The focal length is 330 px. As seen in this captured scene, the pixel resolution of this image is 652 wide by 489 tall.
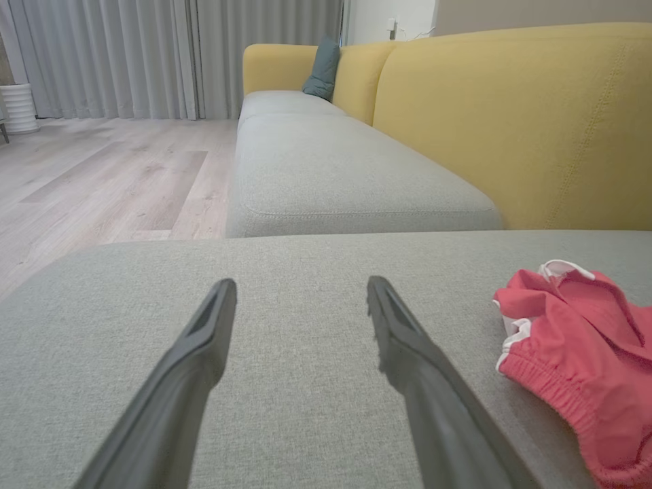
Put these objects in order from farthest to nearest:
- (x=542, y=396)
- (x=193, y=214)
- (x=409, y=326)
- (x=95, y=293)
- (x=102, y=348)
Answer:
(x=193, y=214) > (x=95, y=293) > (x=102, y=348) > (x=542, y=396) > (x=409, y=326)

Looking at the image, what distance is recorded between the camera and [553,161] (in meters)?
0.65

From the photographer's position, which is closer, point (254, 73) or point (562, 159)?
point (562, 159)

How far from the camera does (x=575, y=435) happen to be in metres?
0.21

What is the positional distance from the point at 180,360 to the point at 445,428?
5.6 cm

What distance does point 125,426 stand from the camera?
55 millimetres

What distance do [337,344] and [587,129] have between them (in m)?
0.63

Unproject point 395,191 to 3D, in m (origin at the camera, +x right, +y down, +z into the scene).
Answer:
(0.139, -0.107, 0.688)

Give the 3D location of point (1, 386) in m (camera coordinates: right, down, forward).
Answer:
(-0.238, 0.104, 0.212)

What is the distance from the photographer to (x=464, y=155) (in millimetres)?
901

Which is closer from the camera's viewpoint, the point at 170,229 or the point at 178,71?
the point at 170,229

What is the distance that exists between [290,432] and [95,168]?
214.6cm

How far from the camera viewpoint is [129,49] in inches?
118.81

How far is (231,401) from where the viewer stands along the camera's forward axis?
0.21 m

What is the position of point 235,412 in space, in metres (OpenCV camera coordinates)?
(-0.059, 0.111, 0.208)

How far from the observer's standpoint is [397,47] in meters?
1.46

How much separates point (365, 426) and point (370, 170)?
2.022 ft

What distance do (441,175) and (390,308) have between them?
0.77m

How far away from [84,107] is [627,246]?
13.595 ft

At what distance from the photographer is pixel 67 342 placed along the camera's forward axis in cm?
25.2

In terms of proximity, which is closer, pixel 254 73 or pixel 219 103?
pixel 254 73

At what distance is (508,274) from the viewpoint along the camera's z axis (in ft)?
1.23

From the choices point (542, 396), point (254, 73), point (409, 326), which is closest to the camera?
point (409, 326)
